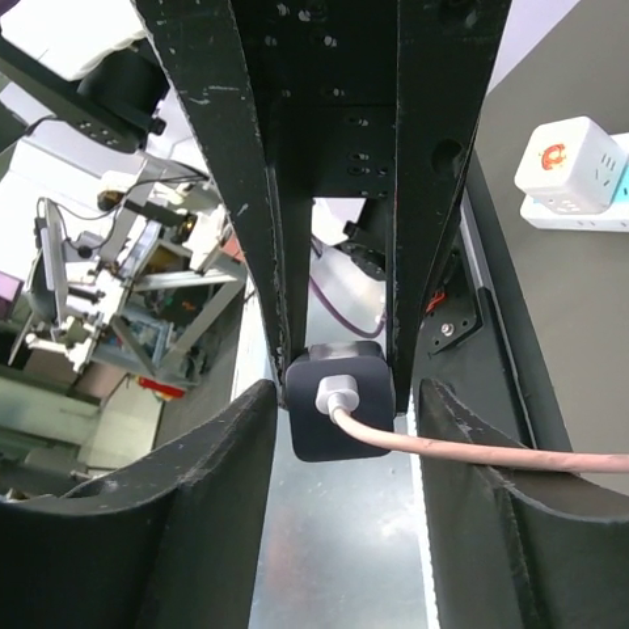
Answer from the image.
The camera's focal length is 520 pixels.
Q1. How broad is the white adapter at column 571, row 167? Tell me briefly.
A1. Best guess: 7.6cm.

